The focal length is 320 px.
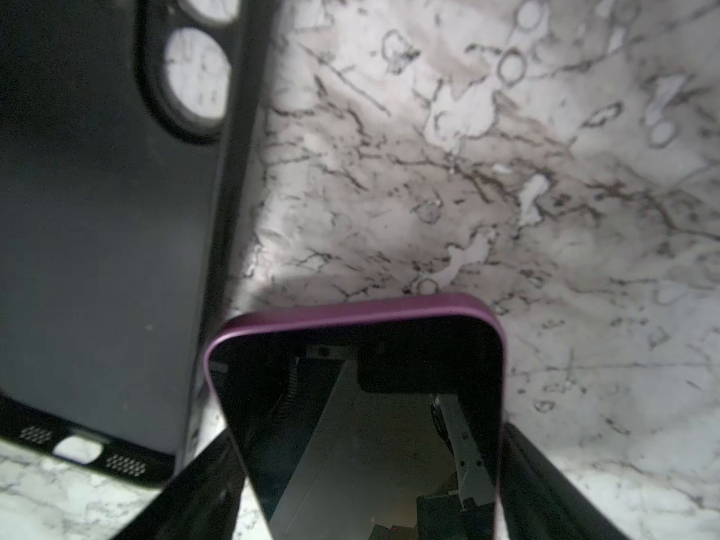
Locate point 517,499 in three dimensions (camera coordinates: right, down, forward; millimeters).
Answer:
(43, 57, 84)

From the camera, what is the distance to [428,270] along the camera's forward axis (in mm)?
77

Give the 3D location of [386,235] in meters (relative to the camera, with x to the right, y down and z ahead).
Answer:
(0.006, -0.008, 0.075)

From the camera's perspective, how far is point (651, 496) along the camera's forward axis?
0.10 m

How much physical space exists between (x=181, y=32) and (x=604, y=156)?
3.52 inches

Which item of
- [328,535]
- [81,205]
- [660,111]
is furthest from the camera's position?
[328,535]

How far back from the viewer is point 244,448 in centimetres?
9.0

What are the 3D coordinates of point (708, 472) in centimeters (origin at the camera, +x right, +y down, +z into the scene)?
(10.4, 5.6, 9.1)

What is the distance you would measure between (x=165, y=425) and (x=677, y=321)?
15.1 centimetres

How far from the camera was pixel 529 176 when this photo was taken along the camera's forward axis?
66 millimetres

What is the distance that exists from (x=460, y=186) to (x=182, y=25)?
0.06m

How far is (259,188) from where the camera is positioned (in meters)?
0.07

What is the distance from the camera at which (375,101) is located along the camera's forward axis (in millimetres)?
64

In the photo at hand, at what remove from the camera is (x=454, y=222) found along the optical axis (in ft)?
0.23

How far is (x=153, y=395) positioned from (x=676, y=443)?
0.516ft

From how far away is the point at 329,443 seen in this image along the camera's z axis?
0.09 metres

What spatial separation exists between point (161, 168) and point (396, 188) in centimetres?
5.3

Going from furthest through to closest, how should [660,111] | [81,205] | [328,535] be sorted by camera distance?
1. [328,535]
2. [81,205]
3. [660,111]

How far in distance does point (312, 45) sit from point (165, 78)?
32 mm

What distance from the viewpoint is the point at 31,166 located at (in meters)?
0.08

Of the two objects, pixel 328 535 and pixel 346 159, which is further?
pixel 328 535

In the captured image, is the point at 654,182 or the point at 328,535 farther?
the point at 328,535

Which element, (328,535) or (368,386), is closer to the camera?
(368,386)
